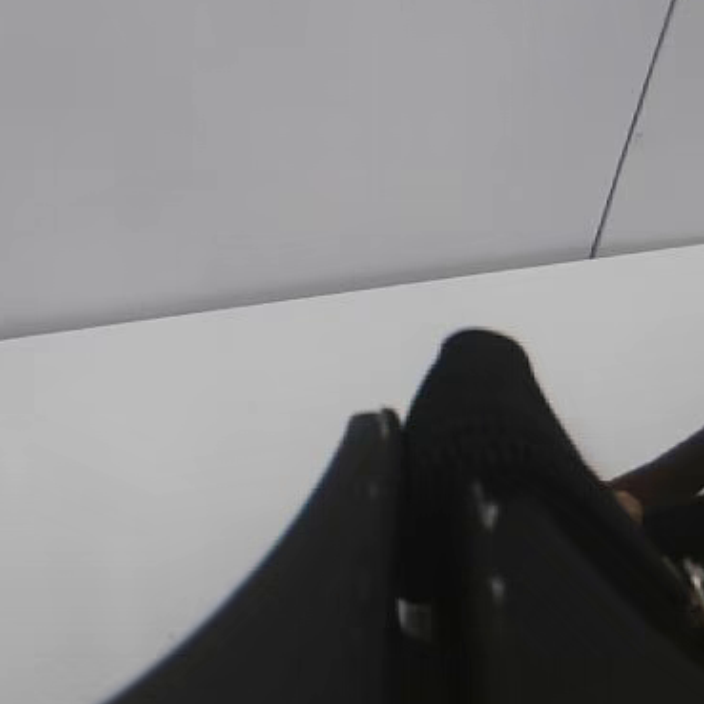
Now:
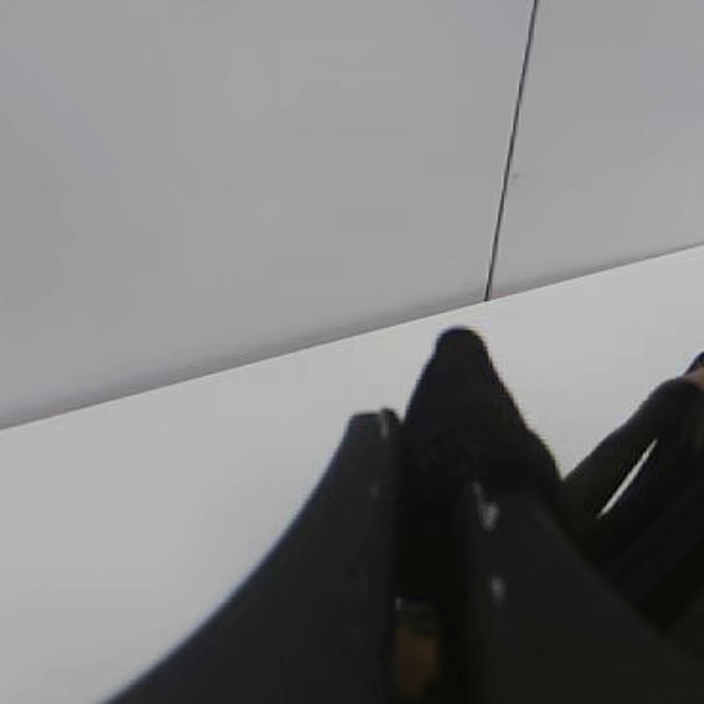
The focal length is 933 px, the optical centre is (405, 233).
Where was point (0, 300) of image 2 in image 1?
[130, 199]
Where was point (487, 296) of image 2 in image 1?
[593, 254]
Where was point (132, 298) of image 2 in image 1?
[251, 213]
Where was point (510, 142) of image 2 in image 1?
[638, 99]
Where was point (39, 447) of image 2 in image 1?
[151, 344]
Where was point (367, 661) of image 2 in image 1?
on the gripper
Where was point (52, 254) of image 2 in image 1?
[182, 160]
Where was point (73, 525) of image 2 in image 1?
[181, 422]
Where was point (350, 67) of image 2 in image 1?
[489, 4]
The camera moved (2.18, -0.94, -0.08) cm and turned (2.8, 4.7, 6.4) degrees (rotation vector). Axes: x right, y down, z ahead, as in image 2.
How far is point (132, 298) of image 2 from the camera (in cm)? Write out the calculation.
Same point in image 1: (251, 213)
Lens distortion: small
Corrected for the turn = (251, 213) rotated by (-2.8, -4.7, -6.4) degrees = (172, 281)
Shift in x = 172 - 132 = 40 px
Pixels from centre = 172 - 405 = -233 px
Depth = (focal length * move right - pixels from centre * move ahead) / shift = (933 * 2.18 - (-233) * (-0.08)) / 40 = (2033.94 - 18.64) / 40 = 2015.3 / 40 = 50.4 cm
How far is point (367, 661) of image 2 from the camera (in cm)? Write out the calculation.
Same point in image 1: it moves with the camera, so can't triangulate
Depth by eye ≈ 6.8 cm
